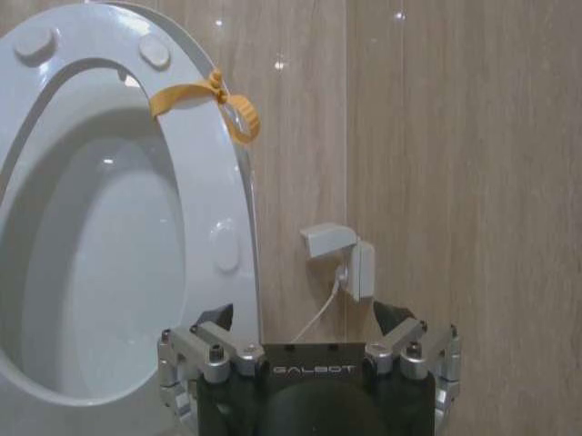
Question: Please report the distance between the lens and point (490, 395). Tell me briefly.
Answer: Point (490, 395) is at a depth of 385 mm.

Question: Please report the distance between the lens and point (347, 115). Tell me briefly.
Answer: Point (347, 115) is at a depth of 809 mm.

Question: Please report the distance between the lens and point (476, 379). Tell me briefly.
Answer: Point (476, 379) is at a depth of 406 mm.

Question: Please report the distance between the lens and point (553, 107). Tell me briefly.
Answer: Point (553, 107) is at a depth of 310 mm.

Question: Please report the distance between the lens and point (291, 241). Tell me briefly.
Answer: Point (291, 241) is at a depth of 766 mm.

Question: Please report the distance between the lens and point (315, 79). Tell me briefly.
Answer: Point (315, 79) is at a depth of 804 mm.

